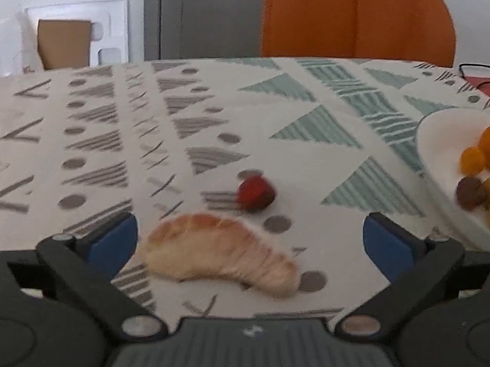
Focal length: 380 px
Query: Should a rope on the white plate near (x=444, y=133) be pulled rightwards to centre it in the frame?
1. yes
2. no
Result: 2
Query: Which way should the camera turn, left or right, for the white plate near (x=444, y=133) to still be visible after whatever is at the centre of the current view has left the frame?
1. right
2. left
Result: 1
